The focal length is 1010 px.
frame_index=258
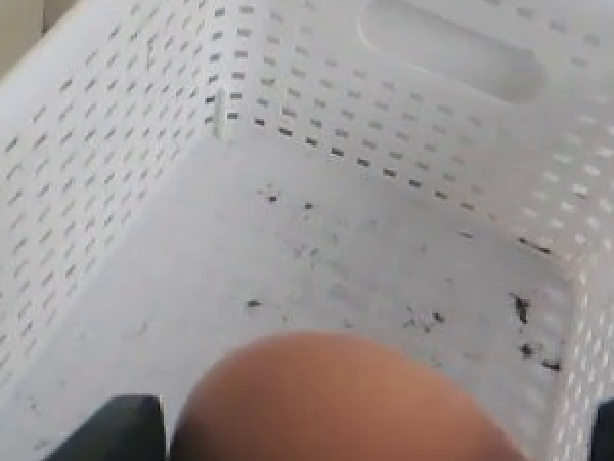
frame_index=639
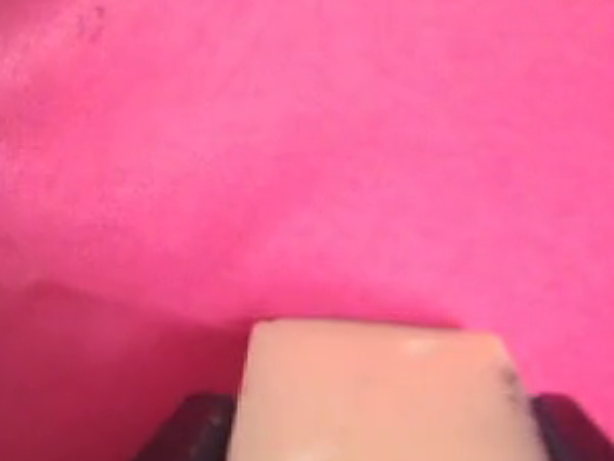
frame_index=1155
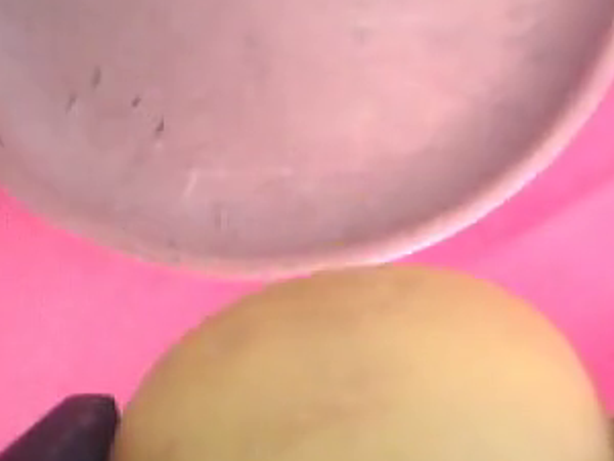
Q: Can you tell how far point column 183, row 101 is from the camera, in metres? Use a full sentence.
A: The range from the camera to point column 183, row 101 is 0.197 meters.
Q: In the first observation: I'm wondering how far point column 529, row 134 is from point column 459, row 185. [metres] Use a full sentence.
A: Measured in 3D, the distance from point column 459, row 185 to point column 529, row 134 is 0.030 meters.
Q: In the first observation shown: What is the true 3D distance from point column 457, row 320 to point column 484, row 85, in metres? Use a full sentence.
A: The 3D distance between point column 457, row 320 and point column 484, row 85 comes to 0.067 meters.
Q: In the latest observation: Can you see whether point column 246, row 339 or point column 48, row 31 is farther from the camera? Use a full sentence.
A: Of point column 246, row 339 and point column 48, row 31, the camera is farther from point column 48, row 31.
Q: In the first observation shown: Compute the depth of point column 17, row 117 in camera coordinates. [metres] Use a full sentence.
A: The distance from the camera to point column 17, row 117 is 0.198 meters.
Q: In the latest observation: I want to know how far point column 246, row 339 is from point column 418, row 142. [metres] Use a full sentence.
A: Between point column 246, row 339 and point column 418, row 142, the distance is 0.105 meters.
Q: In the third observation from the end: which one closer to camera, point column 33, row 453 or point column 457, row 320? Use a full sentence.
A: Between point column 33, row 453 and point column 457, row 320, the one more in the foreground is point column 33, row 453.
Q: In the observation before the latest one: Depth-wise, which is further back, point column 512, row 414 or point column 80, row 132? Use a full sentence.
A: For point column 512, row 414 versus point column 80, row 132, the deeper object is point column 80, row 132.
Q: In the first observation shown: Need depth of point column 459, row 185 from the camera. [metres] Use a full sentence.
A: The picture puts point column 459, row 185 at a depth of 0.299 meters.
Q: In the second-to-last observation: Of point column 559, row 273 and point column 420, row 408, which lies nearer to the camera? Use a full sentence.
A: Measured from the camera, the closer of point column 559, row 273 and point column 420, row 408 is point column 420, row 408.
